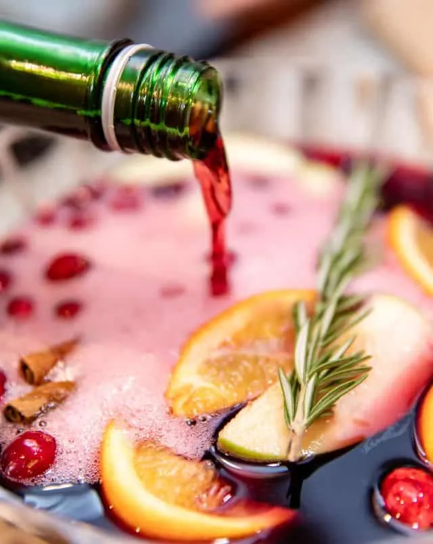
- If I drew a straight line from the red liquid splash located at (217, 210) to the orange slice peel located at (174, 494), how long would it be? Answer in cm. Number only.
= 9.3
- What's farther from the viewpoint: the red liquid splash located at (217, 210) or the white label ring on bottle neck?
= red liquid splash
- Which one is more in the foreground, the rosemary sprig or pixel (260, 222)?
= rosemary sprig
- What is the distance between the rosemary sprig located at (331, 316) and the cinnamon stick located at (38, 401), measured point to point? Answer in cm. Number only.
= 8.9
